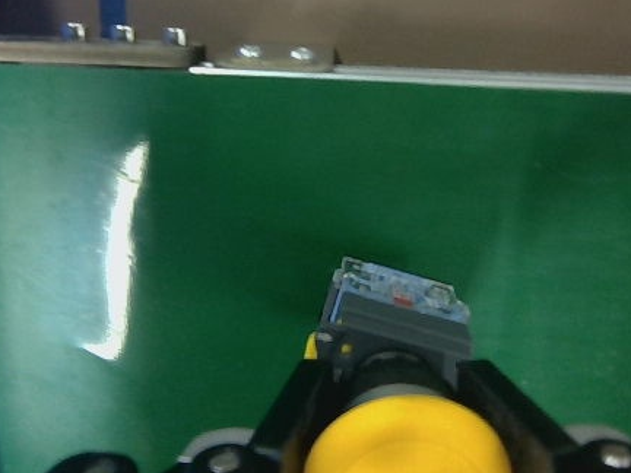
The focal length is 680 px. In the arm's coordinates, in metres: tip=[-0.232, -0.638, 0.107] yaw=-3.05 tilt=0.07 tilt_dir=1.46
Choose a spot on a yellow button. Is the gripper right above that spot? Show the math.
Yellow button: pixel (405, 447)
Going straight down, the gripper lands at: (384, 315)
Offset right in the picture: about 0.000 m
Offset up in the picture: about 0.016 m (measured parallel to the ground, though from here the point appears below the landing spot)
Picture right, in the arm's axes = (cos(yaw), sin(yaw)) = (cos(-3.05), sin(-3.05)) = (-0.996, -0.091)
Picture up, in the arm's axes = (-sin(yaw), cos(yaw)) = (0.091, -0.996)
Move = offset right * picture right + offset up * picture up = 0.000 * (-0.996, -0.091) + 0.016 * (0.091, -0.996) = (0.001, -0.016) m
Goal = tip + move = (-0.232, -0.638) + (0.001, -0.016) = (-0.231, -0.654) m
Length of the move = sqrt(0.001^2 + (-0.016)^2) = 0.016 m
Lined up (within 0.02 m)? 0.016 < 0.02, so yes
